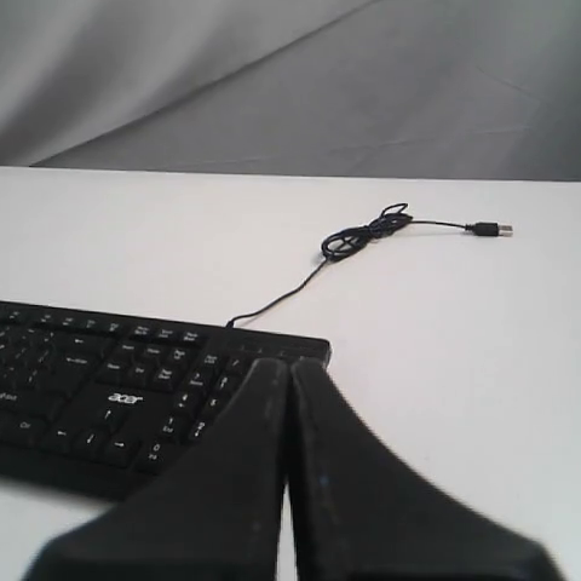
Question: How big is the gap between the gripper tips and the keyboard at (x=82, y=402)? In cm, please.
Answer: Approx. 28.3 cm

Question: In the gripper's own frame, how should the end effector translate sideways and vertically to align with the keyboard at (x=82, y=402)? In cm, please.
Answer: Left 12.1 cm, then down 13.4 cm

